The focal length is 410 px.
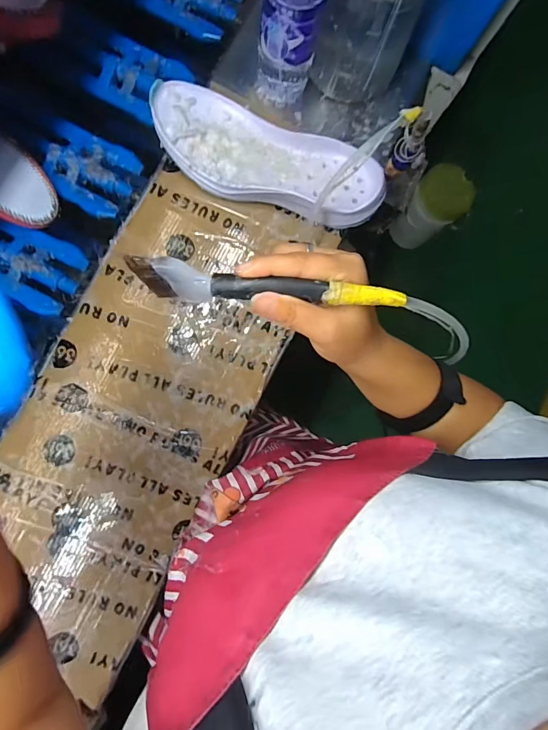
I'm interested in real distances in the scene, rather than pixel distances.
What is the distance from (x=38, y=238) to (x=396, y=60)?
0.499m

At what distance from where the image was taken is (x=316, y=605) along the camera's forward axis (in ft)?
0.708

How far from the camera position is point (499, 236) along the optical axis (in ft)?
1.836

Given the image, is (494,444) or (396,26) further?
(396,26)

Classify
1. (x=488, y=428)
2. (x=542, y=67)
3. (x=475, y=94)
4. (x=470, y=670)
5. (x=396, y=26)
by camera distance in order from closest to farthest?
(x=470, y=670) → (x=488, y=428) → (x=396, y=26) → (x=542, y=67) → (x=475, y=94)

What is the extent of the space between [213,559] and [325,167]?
0.438m

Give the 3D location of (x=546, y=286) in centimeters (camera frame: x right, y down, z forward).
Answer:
(34.8, -10.0, 52.1)

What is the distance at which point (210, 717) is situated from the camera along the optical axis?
0.192 m

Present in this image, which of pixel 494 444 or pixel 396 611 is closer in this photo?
pixel 396 611

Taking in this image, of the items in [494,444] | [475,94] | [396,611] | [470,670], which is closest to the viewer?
[470,670]

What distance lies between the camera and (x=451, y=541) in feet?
0.719

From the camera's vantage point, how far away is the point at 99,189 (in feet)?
1.718

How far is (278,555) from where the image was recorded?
24.3 centimetres

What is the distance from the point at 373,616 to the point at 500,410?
0.762ft

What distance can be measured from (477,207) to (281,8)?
0.373m

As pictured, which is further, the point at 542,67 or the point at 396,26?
the point at 542,67

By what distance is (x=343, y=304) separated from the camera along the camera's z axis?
26.3cm

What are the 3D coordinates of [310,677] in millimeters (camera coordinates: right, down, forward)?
(17, 146, 190)

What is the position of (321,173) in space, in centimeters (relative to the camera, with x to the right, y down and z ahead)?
(5.6, -22.8, 48.6)

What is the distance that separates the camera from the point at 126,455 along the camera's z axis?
0.466 meters

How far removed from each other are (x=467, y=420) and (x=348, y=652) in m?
0.226

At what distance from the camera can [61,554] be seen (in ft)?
1.491

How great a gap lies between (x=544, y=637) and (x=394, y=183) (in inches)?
22.03
